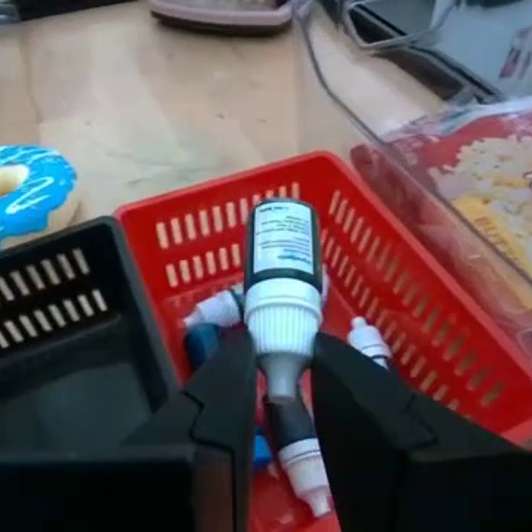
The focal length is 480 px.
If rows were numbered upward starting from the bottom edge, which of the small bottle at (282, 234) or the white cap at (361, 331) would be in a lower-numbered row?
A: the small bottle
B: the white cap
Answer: B: the white cap
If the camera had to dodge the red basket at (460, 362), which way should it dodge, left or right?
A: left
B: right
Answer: A: left
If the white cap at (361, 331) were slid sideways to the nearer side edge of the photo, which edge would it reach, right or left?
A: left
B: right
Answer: B: right
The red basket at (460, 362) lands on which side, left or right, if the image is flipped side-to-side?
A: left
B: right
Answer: A: left
